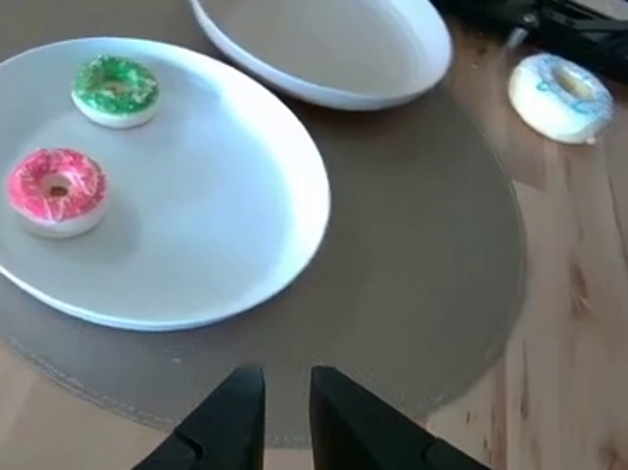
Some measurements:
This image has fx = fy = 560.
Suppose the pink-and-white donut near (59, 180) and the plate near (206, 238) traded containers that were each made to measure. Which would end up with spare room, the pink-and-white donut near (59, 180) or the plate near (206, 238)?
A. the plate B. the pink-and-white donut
B
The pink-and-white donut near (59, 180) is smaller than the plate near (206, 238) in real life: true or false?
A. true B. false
A
